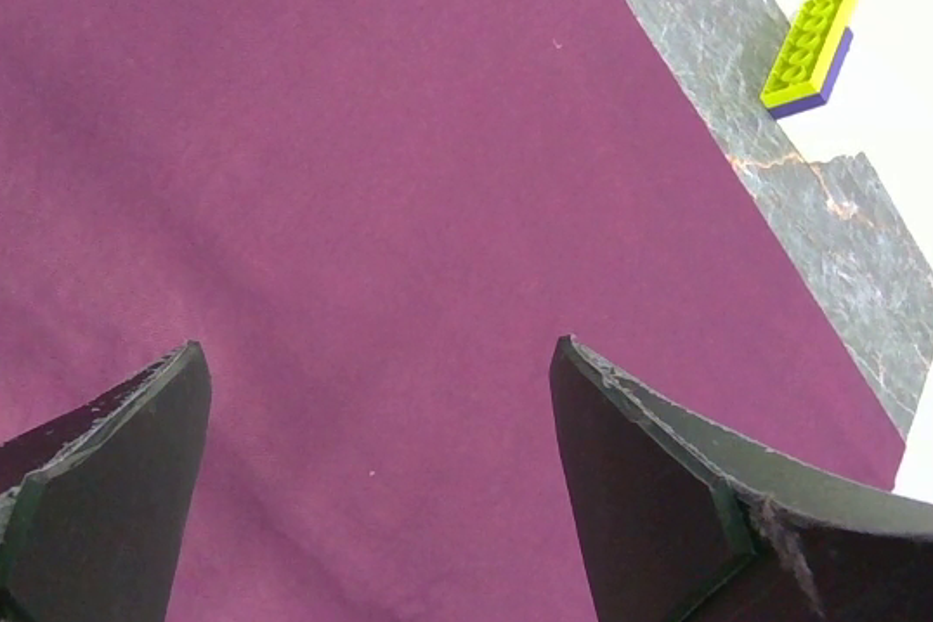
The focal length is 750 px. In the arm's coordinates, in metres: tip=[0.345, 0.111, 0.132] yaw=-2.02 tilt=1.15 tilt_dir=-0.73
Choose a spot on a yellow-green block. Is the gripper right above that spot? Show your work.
Yellow-green block: pixel (810, 44)
Going straight down, the gripper lands at: (197, 381)
Error right in the image ≈ 0.353 m
Error up in the image ≈ 0.205 m
Image right, in the arm's axes = (cos(yaw), sin(yaw)) = (cos(-2.02), sin(-2.02)) = (-0.434, -0.901)
Image up, in the arm's axes = (-sin(yaw), cos(yaw)) = (0.901, -0.434)
Move = error right × image right + error up × image up = 0.353 × (-0.434, -0.901) + 0.205 × (0.901, -0.434) = (0.032, -0.407) m
Target = tip + move = (0.345, 0.111) + (0.032, -0.407) = (0.377, -0.296) m
Distance to move = √(0.032² + (-0.407)²) = 0.408 m
Lined up (within 0.02 m)? 0.408 ≥ 0.02, so no
